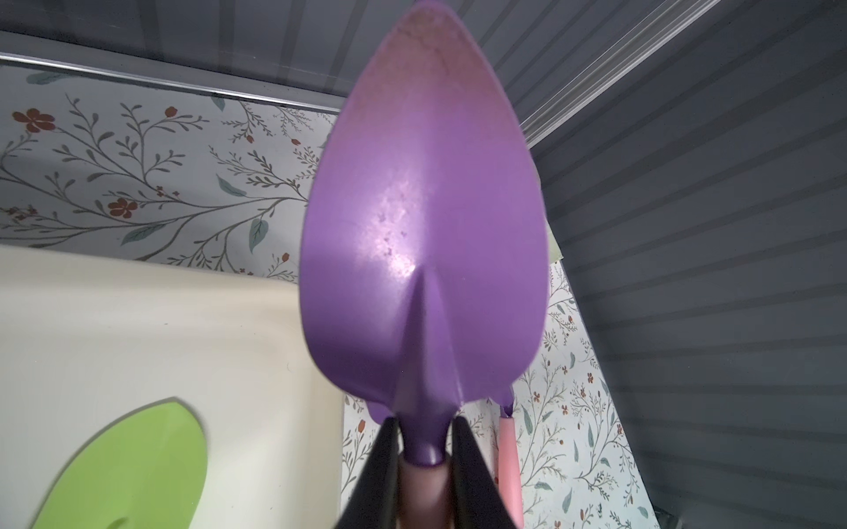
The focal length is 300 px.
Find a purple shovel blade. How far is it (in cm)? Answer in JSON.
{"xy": [425, 252], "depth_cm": 7.5}
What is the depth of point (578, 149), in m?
0.562
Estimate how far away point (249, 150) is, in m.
0.292
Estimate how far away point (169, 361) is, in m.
0.215
